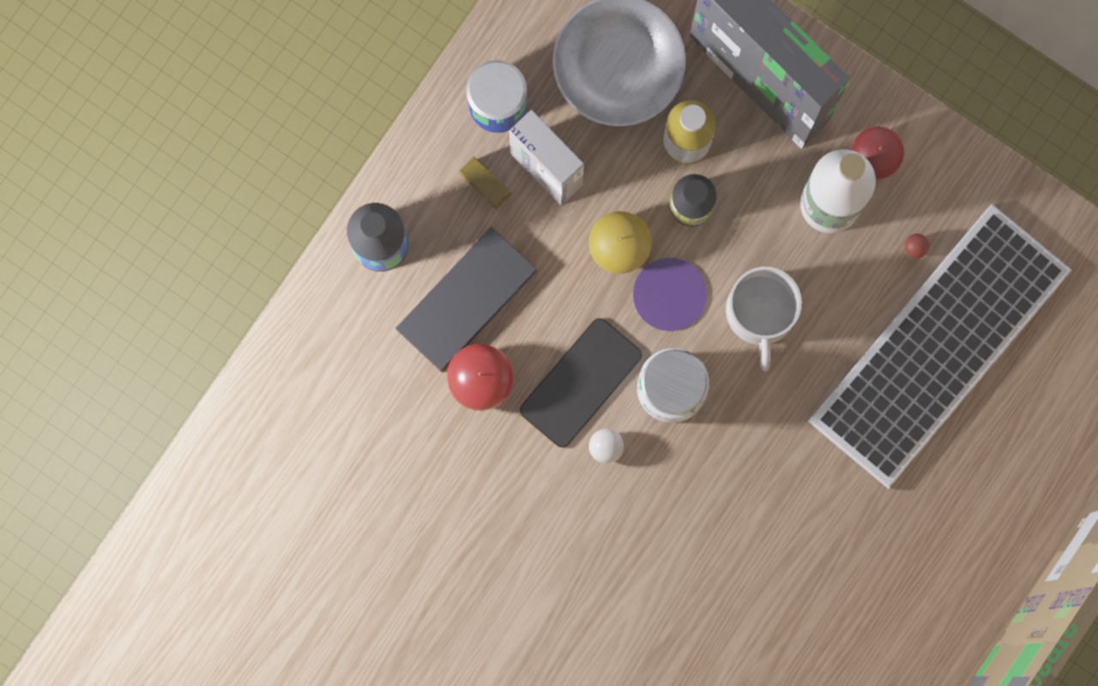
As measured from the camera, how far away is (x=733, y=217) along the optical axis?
4.061 metres

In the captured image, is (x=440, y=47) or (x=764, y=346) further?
(x=440, y=47)

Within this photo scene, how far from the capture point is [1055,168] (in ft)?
15.401

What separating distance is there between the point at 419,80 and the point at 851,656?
1.186 m

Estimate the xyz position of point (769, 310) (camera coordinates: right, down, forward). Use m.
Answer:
(0.275, -0.040, 4.045)

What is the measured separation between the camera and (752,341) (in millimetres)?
4024

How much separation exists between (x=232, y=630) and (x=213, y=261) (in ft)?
2.717

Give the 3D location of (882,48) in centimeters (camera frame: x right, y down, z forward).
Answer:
(48.6, -43.0, 471.3)

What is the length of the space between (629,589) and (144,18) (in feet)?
4.126

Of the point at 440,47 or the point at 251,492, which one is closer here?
the point at 251,492

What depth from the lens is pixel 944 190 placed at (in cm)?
406.4

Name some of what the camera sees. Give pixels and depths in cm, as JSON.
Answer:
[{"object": "bottle", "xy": [693, 200], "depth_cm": 394.8}, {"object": "box", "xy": [546, 158], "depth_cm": 388.9}]

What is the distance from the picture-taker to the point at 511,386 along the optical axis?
399.5cm

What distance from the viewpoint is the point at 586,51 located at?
4.078 m

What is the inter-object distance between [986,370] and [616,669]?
23.30 inches

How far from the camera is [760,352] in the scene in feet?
13.196

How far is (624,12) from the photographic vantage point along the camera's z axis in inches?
160.08
